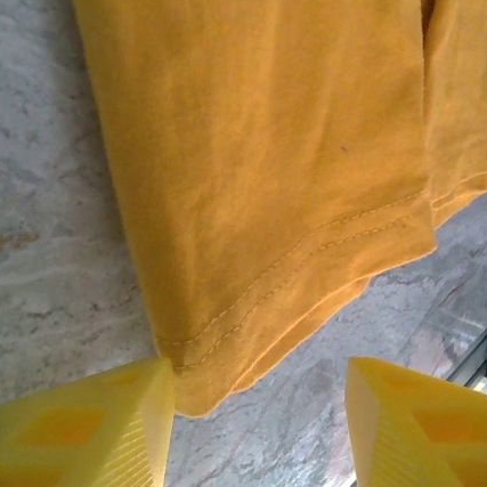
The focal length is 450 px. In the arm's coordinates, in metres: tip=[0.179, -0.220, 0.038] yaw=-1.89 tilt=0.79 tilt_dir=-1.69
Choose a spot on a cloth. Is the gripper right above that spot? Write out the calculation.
Cloth: pixel (309, 99)
Where the gripper would land: (216, 354)
Offset right in the picture ≈ 0.034 m
Offset up in the picture ≈ 0.054 m
Picture right, in the arm's axes = (cos(yaw), sin(yaw)) = (cos(-1.89), sin(-1.89)) = (-0.314, -0.949)
Picture up, in the arm's axes = (-sin(yaw), cos(yaw)) = (0.949, -0.314)
Move = offset right × picture right + offset up × picture up = 0.034 × (-0.314, -0.949) + 0.054 × (0.949, -0.314) = (0.041, -0.049) m
Target = tip + move = (0.179, -0.220) + (0.041, -0.049) = (0.220, -0.269) m
Distance to move = √(0.041² + (-0.049)²) = 0.064 m
Lined up (within 0.02 m)? 0.064 ≥ 0.02, so no
